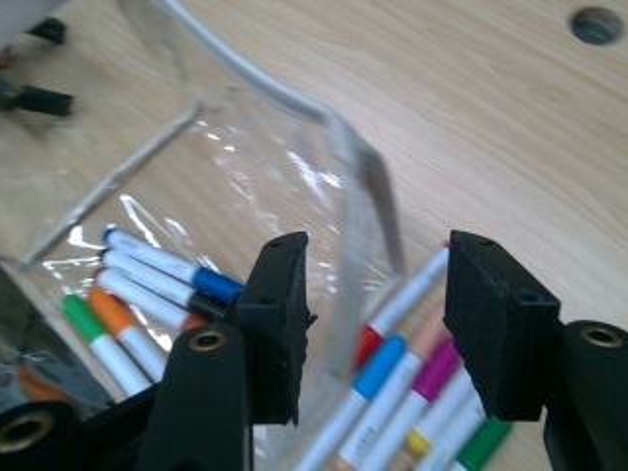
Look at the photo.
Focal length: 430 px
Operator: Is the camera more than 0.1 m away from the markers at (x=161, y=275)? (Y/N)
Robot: Y
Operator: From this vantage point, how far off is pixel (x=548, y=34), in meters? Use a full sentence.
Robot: The range from the camera to pixel (x=548, y=34) is 0.385 m.
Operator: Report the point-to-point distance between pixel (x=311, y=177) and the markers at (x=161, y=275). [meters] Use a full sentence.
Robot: Going straight from pixel (x=311, y=177) to the markers at (x=161, y=275) covers 0.141 m.
